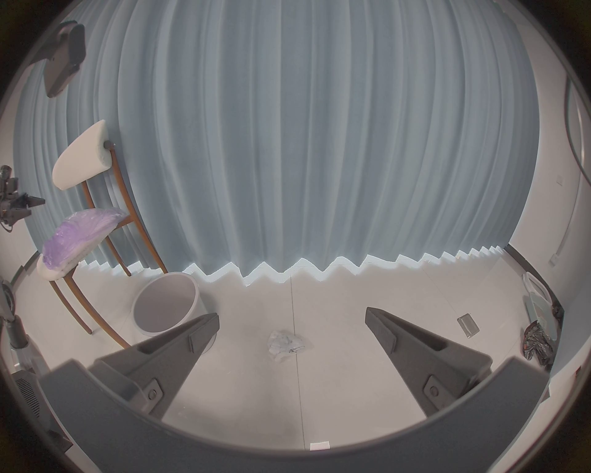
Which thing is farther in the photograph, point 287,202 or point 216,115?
point 287,202

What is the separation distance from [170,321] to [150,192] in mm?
516

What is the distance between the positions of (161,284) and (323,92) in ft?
2.687

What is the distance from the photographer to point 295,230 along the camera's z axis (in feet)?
2.192

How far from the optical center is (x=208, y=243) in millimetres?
661

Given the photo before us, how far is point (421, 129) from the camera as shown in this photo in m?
0.404

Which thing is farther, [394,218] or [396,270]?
[396,270]

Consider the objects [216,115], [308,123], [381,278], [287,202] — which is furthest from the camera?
[381,278]

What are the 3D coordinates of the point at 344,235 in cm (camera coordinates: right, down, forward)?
(22.2, -1.3, 68.6)

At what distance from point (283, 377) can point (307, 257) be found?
50.7cm

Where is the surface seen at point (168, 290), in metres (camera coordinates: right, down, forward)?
(-0.443, 0.186, 0.456)

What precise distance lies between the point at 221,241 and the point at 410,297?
91.1 cm

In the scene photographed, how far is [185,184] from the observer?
49.9 cm

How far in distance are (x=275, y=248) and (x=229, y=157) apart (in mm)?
392

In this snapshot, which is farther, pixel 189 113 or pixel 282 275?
pixel 282 275

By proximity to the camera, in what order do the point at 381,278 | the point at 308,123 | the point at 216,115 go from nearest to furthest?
1. the point at 216,115
2. the point at 308,123
3. the point at 381,278

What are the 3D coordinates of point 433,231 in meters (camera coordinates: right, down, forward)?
(0.693, -0.031, 0.638)

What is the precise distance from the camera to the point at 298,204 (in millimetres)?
606

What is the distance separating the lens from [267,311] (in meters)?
0.608

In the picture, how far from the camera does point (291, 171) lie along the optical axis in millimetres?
525

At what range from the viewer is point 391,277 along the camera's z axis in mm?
707

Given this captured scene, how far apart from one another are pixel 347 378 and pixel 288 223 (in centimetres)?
57.8

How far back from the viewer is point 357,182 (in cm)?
53.8
